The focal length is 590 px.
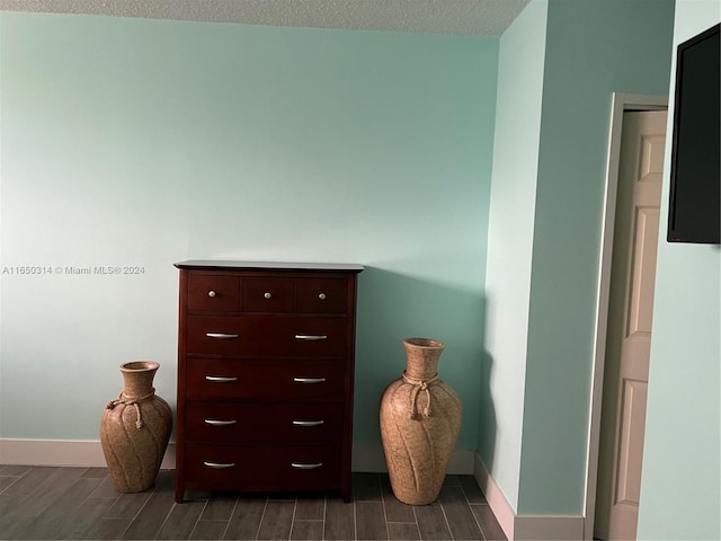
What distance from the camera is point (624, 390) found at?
105 inches

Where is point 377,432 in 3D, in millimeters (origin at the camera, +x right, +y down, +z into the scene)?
(100, 929, 3408)

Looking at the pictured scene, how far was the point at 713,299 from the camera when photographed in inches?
55.1

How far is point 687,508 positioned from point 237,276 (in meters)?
2.08

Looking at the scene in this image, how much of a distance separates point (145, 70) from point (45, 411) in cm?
198

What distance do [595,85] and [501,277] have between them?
1.01 metres

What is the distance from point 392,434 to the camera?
2.99 m

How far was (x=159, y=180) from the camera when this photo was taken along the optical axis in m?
3.27

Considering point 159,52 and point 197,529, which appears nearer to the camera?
point 197,529

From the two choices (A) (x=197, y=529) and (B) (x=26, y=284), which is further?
(B) (x=26, y=284)

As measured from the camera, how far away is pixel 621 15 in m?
2.53

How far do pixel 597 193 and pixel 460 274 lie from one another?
97 cm

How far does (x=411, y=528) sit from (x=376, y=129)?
6.76ft

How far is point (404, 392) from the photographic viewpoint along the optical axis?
3.00 metres

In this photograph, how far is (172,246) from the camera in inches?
130

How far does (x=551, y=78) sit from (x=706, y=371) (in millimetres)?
1548

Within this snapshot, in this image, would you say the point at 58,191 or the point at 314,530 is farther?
the point at 58,191

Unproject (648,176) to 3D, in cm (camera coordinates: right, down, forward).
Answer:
(125, -41, 259)

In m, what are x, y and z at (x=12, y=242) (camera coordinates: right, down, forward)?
(-1.91, -0.15, 3.26)

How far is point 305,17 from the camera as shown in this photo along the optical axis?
310cm

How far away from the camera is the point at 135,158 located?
3.26 m
